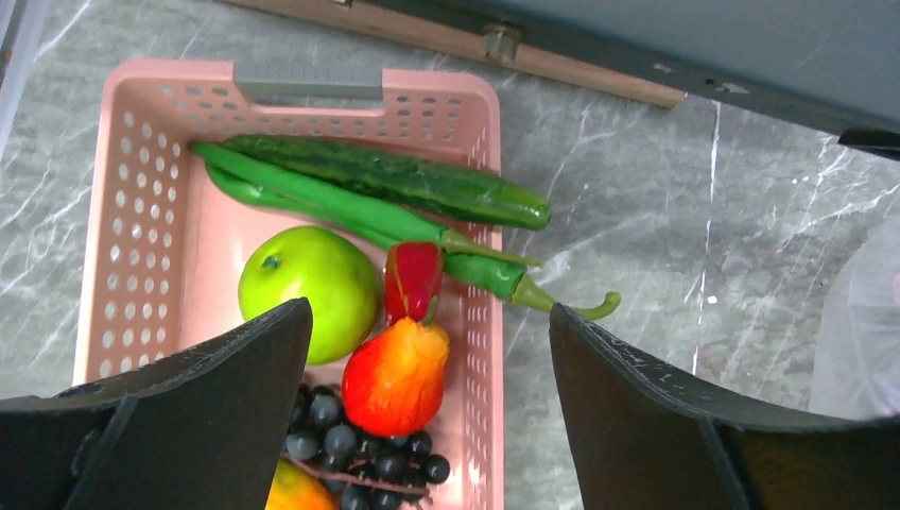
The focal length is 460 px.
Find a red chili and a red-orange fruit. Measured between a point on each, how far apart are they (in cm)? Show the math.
Red chili: at (414, 278), depth ~ 21.8 cm
Red-orange fruit: at (396, 374), depth ~ 24.1 cm
Offset in the image plane ~ 5.3 cm
Depth offset = 24.1 - 21.8 = 2.3 cm
Distance = sqrt(offset in the image plane**2 + depth offset**2) = sqrt(5.3**2 + 2.3**2) = 5.8 cm
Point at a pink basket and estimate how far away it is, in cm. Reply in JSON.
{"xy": [110, 244], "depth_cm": 23.6}
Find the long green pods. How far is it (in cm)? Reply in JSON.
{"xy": [351, 207], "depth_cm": 25.2}
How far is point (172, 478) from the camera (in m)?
0.076
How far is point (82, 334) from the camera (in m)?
0.221
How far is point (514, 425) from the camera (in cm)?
31.7
